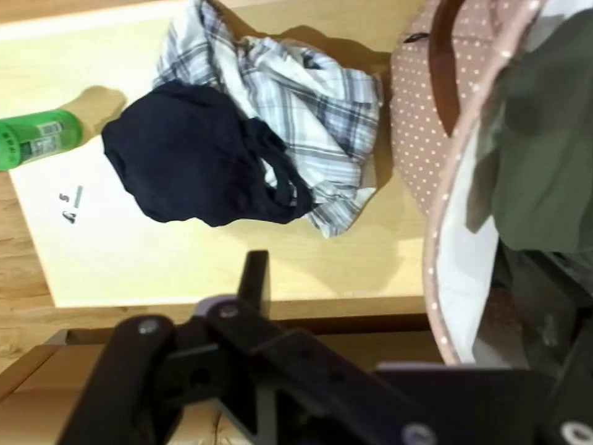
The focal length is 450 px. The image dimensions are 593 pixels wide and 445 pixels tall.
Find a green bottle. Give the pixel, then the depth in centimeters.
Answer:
(28, 141), 62.4 centimeters

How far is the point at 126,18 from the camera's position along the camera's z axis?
2.204 feet

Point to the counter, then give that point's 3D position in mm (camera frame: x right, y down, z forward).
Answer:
(115, 272), at (-325, 91, 827)

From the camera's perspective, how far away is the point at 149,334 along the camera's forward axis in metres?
0.10

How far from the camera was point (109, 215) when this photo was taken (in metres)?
0.79

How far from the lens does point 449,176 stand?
0.27m

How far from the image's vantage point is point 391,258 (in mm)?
739

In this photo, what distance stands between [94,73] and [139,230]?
25.9cm

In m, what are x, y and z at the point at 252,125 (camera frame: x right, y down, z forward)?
(-0.060, -0.133, 0.624)

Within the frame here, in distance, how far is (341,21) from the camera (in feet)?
2.06

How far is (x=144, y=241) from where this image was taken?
0.80 m

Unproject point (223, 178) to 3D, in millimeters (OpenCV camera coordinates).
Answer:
(-105, -63, 658)

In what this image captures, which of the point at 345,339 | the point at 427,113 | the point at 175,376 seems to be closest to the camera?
the point at 175,376

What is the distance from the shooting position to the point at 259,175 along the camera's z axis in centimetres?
66.1

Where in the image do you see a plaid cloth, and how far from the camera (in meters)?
(313, 111), 0.608 meters

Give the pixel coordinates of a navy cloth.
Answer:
[183, 154]

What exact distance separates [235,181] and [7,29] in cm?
42.6

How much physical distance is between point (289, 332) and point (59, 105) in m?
0.77

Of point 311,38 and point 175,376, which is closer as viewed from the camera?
point 175,376

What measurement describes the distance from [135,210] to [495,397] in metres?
0.76

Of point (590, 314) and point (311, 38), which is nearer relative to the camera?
point (590, 314)

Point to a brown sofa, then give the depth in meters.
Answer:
(28,402), 1.089 meters
